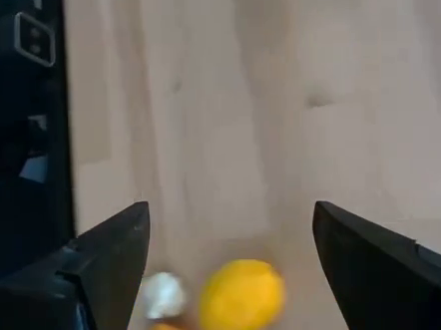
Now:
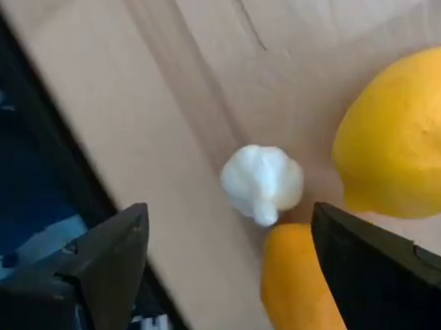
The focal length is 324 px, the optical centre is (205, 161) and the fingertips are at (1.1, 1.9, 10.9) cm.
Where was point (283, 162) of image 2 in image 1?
[176, 288]
